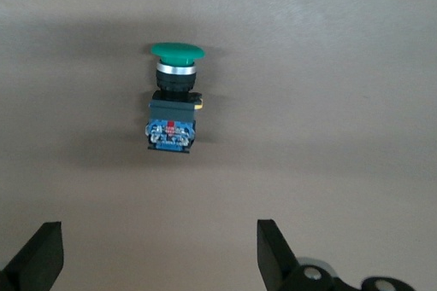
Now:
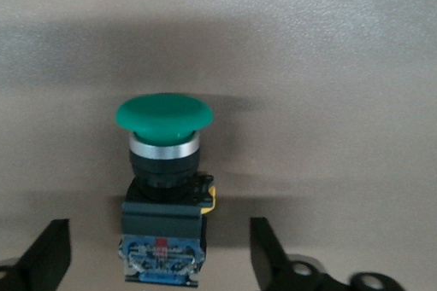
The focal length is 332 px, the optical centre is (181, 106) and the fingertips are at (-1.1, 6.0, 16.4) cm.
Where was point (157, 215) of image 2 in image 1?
[169, 108]
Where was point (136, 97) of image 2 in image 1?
[160, 42]
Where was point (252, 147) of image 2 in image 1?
[226, 79]
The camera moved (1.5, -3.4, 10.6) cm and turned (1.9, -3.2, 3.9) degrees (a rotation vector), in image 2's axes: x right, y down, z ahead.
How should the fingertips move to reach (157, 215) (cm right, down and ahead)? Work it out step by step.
In image 1: (169, 108)
Lens distortion: small
With the camera's turn undone = (169, 108) rotated by (-1.9, 3.2, -3.9) degrees = (188, 119)
Shift in y = 119 - 215 = -96 px
Pixels from centre = 119 - 106 = 13 px
Depth = (focal length · move down - pixels from centre · move ahead) / shift = (332 · (-3.4) - 13 · 10.6) / (-96) = (-1128.8 - 137.8) / (-96) = -1266.6 / (-96) = 13.2 cm
Right of the camera = (x - centre x) · depth / focal length = (157 - 181) · 13.2 / 332 = -1.0 cm
Down from the camera = (y - centre y) · depth / focal length = (215 - 106) · 13.2 / 332 = 4.3 cm
From the fingertips = (right, down, depth) - fingertips = (-1.0, 4.3, 13.2) - (-1.1, 6.0, 16.4) = (0.1, -1.7, -3.2) cm
Between the fingers? no
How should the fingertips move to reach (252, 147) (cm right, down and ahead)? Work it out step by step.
In image 1: (226, 79)
Lens distortion: small
With the camera's turn undone = (226, 79) rotated by (-1.9, 3.2, -3.9) degrees = (243, 86)
Shift in y = 86 - 147 = -61 px
Pixels from centre = 86 - 106 = -20 px
Depth = (focal length · move down - pixels from centre · move ahead) / shift = (332 · (-3.4) - (-20) · 10.6) / (-61) = (-1128.8 - (-212)) / (-61) = -916.8 / (-61) = 15.0 cm
Right of the camera = (x - centre x) · depth / focal length = (252 - 181) · 15.0 / 332 = 3.2 cm
Down from the camera = (y - centre y) · depth / focal length = (147 - 106) · 15.0 / 332 = 1.9 cm
From the fingertips = (right, down, depth) - fingertips = (3.2, 1.9, 15.0) - (-1.1, 6.0, 16.4) = (4.3, -4.1, -1.4) cm
Between the fingers? no
